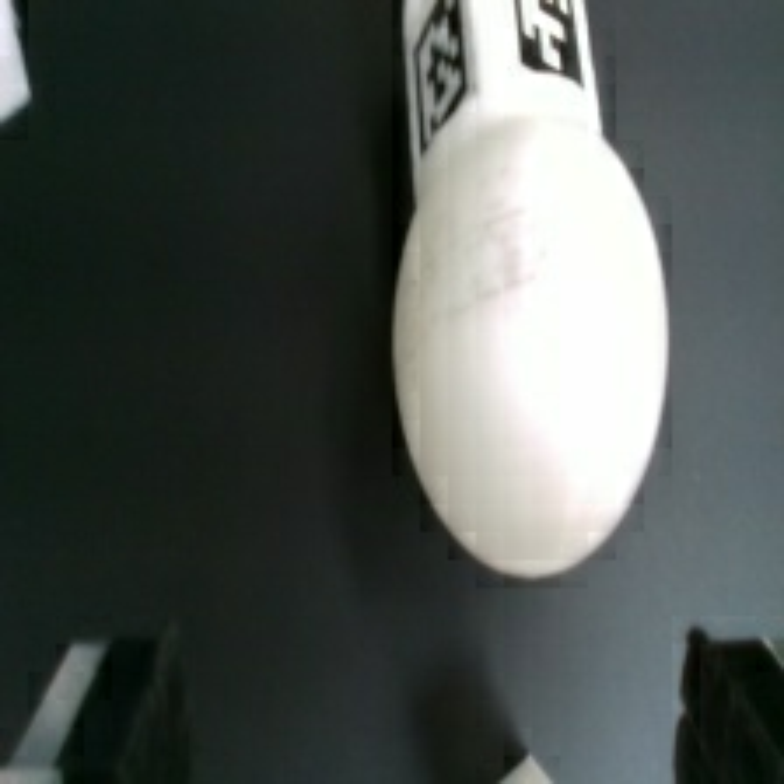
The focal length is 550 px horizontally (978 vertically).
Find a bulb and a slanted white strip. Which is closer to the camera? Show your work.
Bulb: at (530, 348), depth: about 10.1 cm
Slanted white strip: at (54, 736), depth: about 6.6 cm
Comparison: 6.6 < 10.1
Answer: slanted white strip
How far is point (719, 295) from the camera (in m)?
0.161
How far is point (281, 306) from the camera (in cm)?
16.3
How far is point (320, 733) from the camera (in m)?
0.149
